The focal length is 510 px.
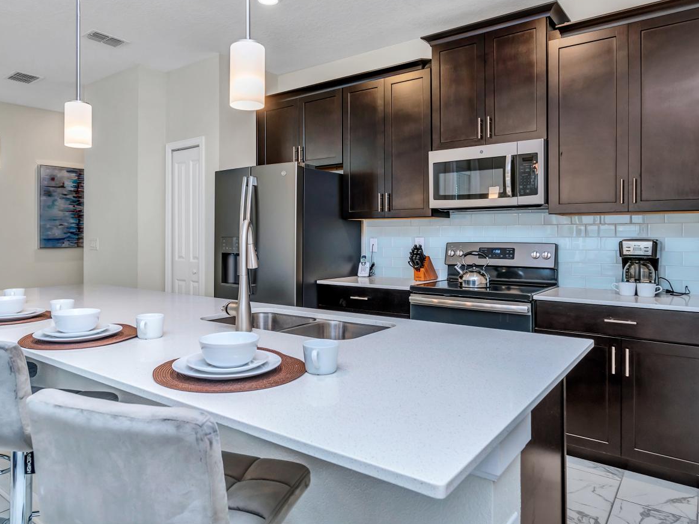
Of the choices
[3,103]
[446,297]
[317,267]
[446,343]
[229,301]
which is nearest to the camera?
[446,343]

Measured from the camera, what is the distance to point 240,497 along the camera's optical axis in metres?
1.04

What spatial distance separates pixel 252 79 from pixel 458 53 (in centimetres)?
214

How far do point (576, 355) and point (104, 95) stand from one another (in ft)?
15.1

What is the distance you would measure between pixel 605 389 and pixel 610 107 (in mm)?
1489

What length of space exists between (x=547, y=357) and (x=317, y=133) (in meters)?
3.01

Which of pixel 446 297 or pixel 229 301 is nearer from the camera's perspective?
pixel 229 301

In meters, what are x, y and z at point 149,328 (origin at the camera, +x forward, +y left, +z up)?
(1.62, 0.64, -0.21)

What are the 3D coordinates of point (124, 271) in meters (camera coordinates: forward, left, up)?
(4.45, 2.00, -0.08)

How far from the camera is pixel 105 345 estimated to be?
1539 millimetres

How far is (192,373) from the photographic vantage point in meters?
1.18

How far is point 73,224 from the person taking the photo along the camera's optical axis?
5809mm

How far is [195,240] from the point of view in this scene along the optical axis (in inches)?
166

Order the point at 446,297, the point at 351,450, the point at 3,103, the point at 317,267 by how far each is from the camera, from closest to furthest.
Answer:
the point at 351,450 < the point at 446,297 < the point at 317,267 < the point at 3,103

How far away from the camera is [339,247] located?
3957 mm

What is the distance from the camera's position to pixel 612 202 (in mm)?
2830

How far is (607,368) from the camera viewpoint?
270 cm

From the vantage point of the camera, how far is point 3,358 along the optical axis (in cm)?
126

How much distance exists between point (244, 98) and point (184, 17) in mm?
2169

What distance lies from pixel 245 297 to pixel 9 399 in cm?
67

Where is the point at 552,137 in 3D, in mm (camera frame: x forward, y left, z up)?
(2978, -1166, 726)

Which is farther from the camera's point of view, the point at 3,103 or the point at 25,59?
the point at 3,103
